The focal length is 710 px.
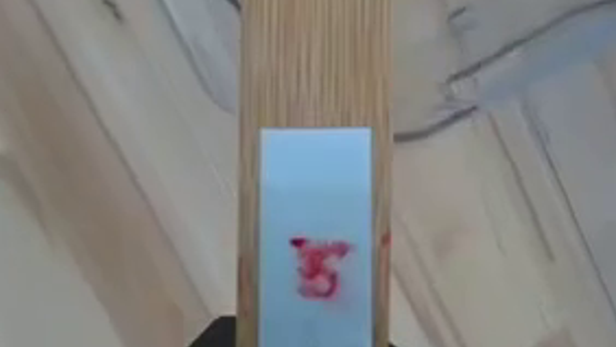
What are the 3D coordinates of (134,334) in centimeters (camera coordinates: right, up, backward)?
(-6.7, -6.2, -26.3)

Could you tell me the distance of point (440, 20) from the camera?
0.314 m

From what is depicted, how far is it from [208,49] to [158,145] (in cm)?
4.2

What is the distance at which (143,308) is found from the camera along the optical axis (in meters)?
0.265

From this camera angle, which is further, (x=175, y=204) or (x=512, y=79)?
(x=512, y=79)

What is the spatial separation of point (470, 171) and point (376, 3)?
0.245 meters

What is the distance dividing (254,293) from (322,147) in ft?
0.056

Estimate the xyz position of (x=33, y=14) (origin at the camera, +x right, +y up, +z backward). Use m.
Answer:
(-0.100, 0.058, -0.254)

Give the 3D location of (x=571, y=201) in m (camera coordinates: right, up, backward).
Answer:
(0.118, -0.014, -0.337)

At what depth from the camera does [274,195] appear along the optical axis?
76mm

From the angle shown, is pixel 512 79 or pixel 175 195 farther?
pixel 512 79

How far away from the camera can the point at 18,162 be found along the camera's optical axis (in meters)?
0.250

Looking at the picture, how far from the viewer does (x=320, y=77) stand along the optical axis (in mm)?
79

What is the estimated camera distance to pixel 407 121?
12.12 inches

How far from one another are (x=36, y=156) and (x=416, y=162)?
0.509ft

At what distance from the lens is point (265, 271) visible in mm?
75

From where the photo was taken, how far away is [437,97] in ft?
1.028

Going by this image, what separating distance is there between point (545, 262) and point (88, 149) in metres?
0.207

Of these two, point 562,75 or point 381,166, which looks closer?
point 381,166

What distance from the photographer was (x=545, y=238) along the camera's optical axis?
0.331 meters

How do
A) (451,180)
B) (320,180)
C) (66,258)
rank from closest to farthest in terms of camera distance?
(320,180), (66,258), (451,180)

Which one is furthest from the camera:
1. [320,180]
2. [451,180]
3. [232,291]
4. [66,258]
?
[451,180]

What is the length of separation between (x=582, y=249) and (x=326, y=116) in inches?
11.44
